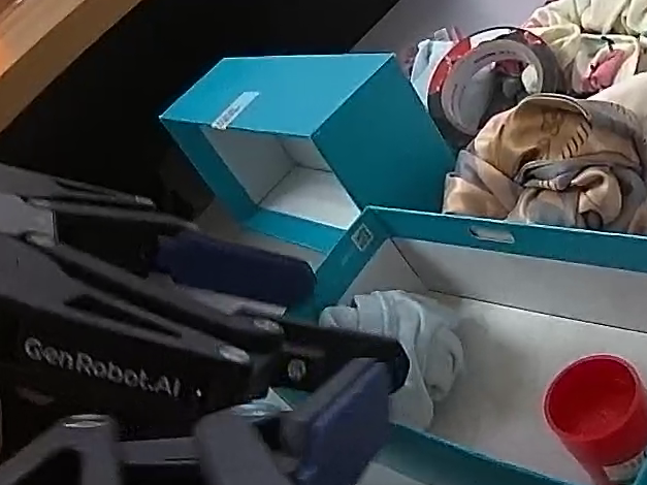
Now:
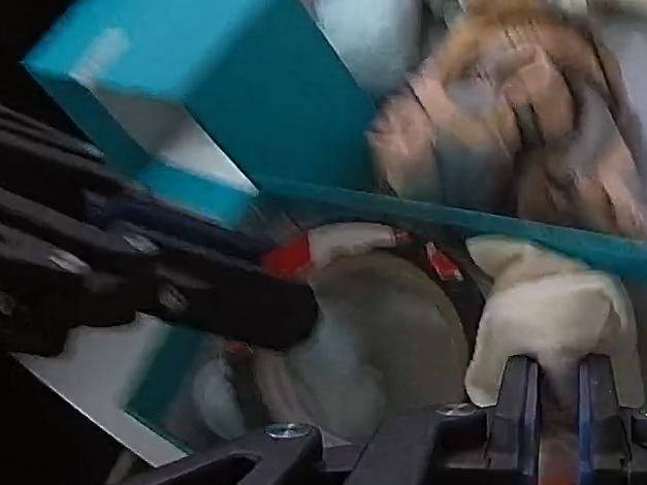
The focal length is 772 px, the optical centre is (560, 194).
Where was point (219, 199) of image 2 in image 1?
[317, 235]
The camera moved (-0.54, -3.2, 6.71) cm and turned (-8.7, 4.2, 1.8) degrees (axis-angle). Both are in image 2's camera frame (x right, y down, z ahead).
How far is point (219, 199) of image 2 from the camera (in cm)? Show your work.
Same point in image 1: (317, 235)
Lens distortion: too large to triangulate
Depth by eye: about 31.1 cm
